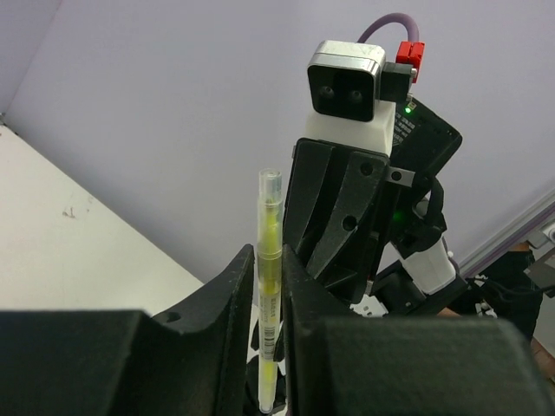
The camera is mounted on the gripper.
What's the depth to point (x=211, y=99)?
It's about 73.2 cm away.
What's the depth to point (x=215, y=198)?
It's about 80.9 cm away.
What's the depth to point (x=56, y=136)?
It's about 79.8 cm away.
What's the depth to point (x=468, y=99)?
It's about 65.7 cm away.
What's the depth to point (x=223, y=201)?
It's about 81.0 cm away.
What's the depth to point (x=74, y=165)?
It's about 81.7 cm away.
